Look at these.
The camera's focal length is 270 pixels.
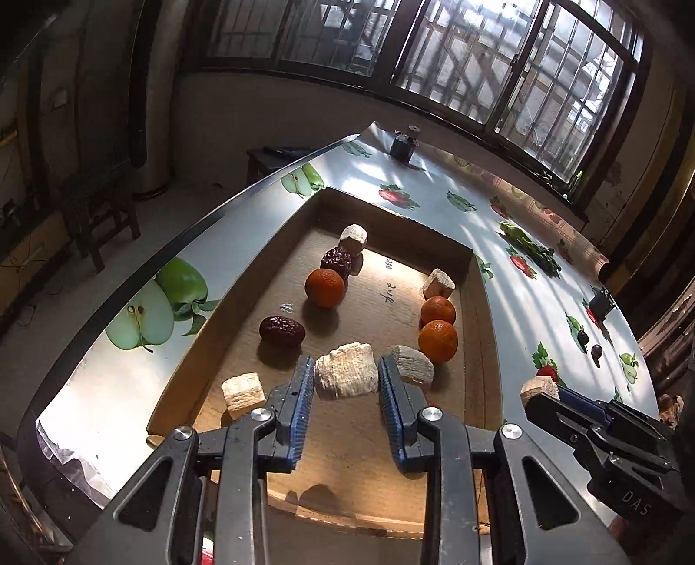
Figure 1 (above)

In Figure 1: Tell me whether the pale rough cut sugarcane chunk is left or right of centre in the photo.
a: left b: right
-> a
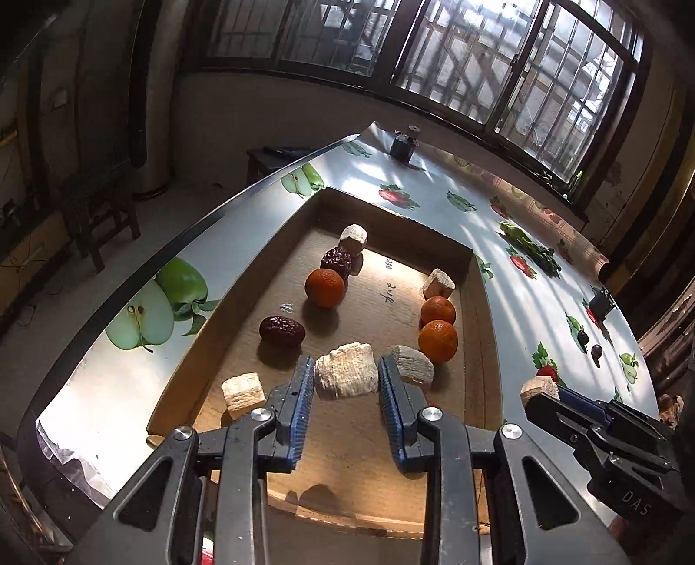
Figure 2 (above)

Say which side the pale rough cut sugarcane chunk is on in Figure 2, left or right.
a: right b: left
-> b
